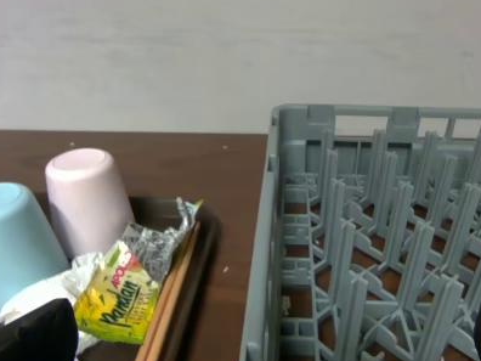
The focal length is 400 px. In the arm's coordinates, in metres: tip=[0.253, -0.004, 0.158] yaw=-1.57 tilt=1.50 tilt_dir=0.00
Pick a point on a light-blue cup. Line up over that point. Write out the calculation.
Light-blue cup: at (7, 253)
Spot straight below the gripper: below the picture
Gap right in the picture ~ -0.195 m
Gap up in the picture ~ 0.156 m
Picture right, in the arm's axes = (cos(yaw), sin(yaw)) = (cos(-1.57), sin(-1.57)) = (0.001, -1.000)
Picture up, in the arm's axes = (-sin(yaw), cos(yaw)) = (1.000, 0.001)
Move = gap right * picture right + gap up * picture up = -0.195 * (0.001, -1.000) + 0.156 * (1.000, 0.001) = (0.156, 0.195) m
Goal = tip + move = (0.253, -0.004) + (0.156, 0.195) = (0.409, 0.191) m
Length of the move = sqrt(0.156**2 + 0.195**2) = 0.250 m
Lined up before moving (within 0.02 m)? 0.250 >= 0.02, so no
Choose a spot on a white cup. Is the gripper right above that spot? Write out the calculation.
White cup: at (91, 214)
Spot straight below the gripper: below the picture
Gap right in the picture ~ -0.159 m
Gap up in the picture ~ 0.215 m
Picture right, in the arm's axes = (cos(yaw), sin(yaw)) = (cos(-1.57), sin(-1.57)) = (0.001, -1.000)
Picture up, in the arm's axes = (-sin(yaw), cos(yaw)) = (1.000, 0.001)
Move = gap right * picture right + gap up * picture up = -0.159 * (0.001, -1.000) + 0.215 * (1.000, 0.001) = (0.215, 0.159) m
Goal = tip + move = (0.253, -0.004) + (0.215, 0.159) = (0.468, 0.155) m
Length of the move = sqrt(0.215**2 + 0.159**2) = 0.267 m
Lined up (within 0.02 m)? 0.267 >= 0.02, so no
